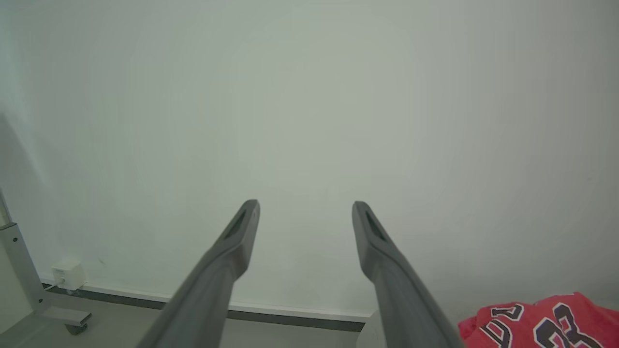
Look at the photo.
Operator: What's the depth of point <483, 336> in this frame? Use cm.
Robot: 25.4 cm
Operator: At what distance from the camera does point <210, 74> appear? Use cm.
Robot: 55.2 cm
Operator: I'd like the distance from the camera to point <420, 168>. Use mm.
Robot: 559 mm
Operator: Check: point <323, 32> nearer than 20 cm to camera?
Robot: no
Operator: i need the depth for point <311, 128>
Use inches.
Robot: 22.1 in
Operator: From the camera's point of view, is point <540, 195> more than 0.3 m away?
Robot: yes
